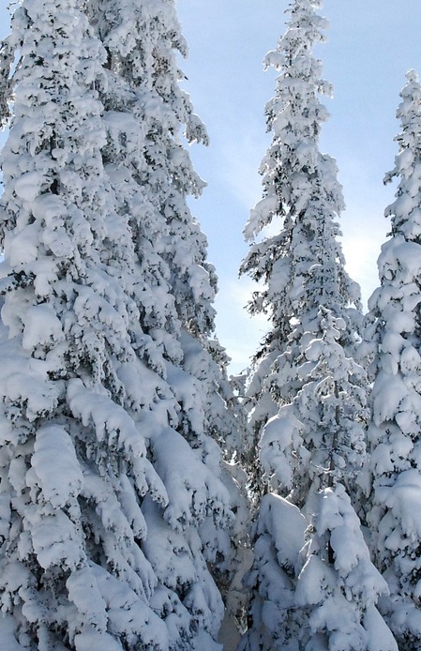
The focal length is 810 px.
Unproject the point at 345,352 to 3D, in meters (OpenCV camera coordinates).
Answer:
(3.19, 0.62, 19.05)

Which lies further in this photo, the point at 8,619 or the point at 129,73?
the point at 129,73

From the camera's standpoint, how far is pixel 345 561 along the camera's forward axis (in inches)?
614

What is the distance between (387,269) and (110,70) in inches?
322

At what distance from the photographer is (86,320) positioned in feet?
43.4

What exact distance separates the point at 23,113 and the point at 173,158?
4.95 metres

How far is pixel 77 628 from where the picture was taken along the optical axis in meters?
12.2

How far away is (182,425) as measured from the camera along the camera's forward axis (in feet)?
54.5

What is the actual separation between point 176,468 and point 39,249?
4.70 meters

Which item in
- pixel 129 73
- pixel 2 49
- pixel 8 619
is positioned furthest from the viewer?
pixel 129 73

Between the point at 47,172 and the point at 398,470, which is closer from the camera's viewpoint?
the point at 47,172

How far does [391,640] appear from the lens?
15671 millimetres

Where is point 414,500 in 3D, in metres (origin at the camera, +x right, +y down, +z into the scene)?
(4.47, 3.81, 17.79)

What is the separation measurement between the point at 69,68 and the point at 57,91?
1.56 feet

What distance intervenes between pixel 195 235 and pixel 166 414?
4.73 meters

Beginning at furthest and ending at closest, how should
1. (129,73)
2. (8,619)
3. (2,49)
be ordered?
(129,73) > (2,49) > (8,619)

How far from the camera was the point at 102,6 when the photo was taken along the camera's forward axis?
61.2ft

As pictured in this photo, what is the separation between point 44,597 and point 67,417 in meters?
2.77

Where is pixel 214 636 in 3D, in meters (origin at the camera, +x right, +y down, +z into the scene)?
(0.08, 5.97, 15.93)

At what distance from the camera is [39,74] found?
14189mm

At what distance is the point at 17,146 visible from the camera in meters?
14.2

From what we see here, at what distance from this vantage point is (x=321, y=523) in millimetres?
16036

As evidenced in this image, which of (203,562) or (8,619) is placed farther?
(203,562)
